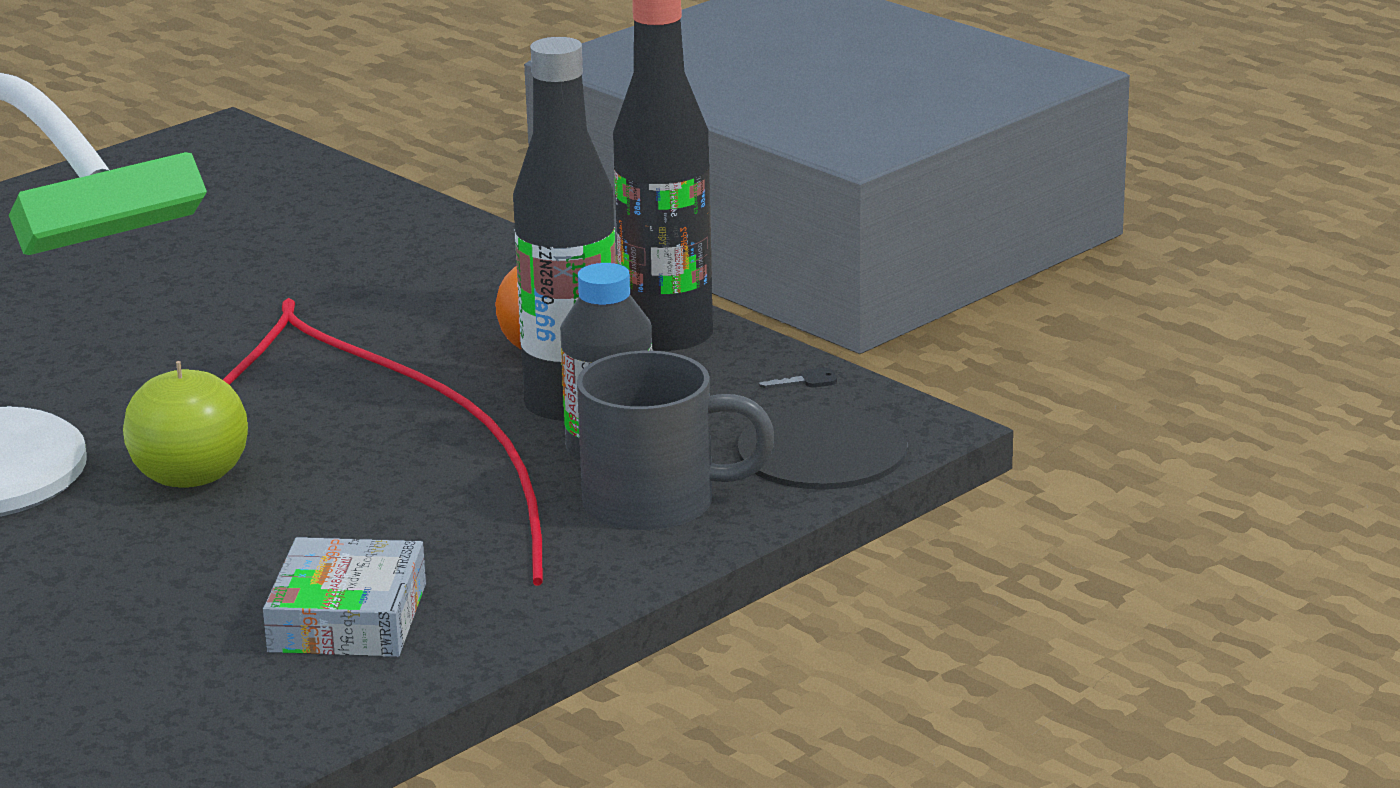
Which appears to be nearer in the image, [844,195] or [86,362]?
[86,362]

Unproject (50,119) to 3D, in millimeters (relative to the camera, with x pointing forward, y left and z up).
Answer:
(1483, 324, 137)

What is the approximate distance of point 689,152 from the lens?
184.8cm

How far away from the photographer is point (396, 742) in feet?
4.940

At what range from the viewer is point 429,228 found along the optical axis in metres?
2.089

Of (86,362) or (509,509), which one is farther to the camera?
(86,362)

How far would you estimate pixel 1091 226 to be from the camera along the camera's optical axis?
3.567 metres

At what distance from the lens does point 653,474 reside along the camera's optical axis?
1676mm

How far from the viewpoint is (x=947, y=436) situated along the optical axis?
178.7 cm

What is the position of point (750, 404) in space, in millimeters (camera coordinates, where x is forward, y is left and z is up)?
(1687, -29, -6)

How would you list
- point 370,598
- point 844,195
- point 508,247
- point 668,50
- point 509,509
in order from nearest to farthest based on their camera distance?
1. point 370,598
2. point 509,509
3. point 668,50
4. point 508,247
5. point 844,195

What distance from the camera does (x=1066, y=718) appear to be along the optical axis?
2.660 metres

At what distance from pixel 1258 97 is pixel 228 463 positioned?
8.381 feet

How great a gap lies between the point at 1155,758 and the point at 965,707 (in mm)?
182

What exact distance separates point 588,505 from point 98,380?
0.369 m

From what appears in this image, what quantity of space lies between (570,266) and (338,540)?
242 mm

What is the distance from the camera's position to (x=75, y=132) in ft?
4.834
